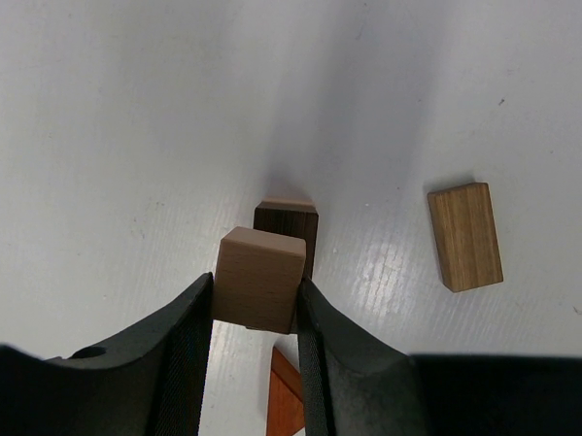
### If the camera focused exactly on the dark brown block at (462, 216), would the tan cube at (258, 272) be blurred because it lies behind the focus or in front of the focus?
In front of the focus.

### In a sideways sweep starting at the far left edge of the camera view, does the gripper line up with the dark brown block at (462, 216) after or before its current spot?
After.

### To nest the dark brown block at (462, 216) onto the tan cube at (258, 272), which horizontal direction must the dark brown block at (462, 216) move as the camera sees it: right or left?
Left.

